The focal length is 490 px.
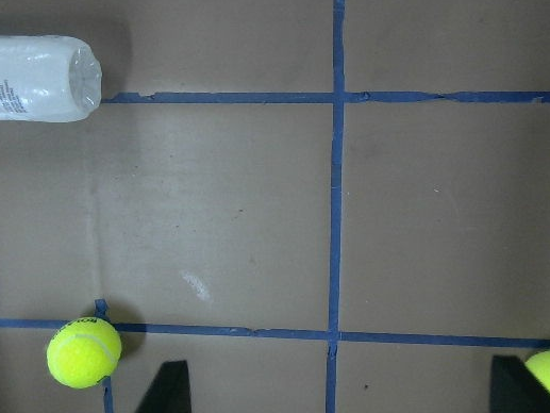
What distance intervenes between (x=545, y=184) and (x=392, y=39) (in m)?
0.195

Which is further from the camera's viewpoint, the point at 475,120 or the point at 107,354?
the point at 107,354

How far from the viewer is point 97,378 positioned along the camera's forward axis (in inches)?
19.37

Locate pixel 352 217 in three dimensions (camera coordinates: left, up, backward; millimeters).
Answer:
(-75, -11, -473)

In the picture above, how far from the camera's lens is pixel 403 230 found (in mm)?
469

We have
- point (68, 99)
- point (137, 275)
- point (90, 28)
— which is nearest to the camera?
point (68, 99)

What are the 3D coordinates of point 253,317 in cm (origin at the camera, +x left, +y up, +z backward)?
(2.2, -11.4, -51.2)

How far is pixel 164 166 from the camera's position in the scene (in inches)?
19.19

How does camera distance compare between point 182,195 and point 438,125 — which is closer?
point 438,125

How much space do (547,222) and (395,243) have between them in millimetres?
143

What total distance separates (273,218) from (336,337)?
0.458 ft

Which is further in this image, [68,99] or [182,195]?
[182,195]

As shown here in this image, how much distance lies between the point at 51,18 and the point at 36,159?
13.7cm

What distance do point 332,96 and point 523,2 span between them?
0.184 m

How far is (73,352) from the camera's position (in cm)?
48.0

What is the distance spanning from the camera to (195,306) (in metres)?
0.518

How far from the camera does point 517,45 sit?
1.364ft

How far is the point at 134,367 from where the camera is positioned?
1.787 ft

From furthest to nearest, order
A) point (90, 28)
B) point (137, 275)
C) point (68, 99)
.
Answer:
point (137, 275)
point (90, 28)
point (68, 99)

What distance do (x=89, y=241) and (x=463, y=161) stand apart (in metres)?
0.378

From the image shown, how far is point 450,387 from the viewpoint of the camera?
1.640ft

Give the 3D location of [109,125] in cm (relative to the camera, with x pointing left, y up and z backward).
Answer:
(16.1, 7.9, -48.6)

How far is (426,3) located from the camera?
1.374 feet
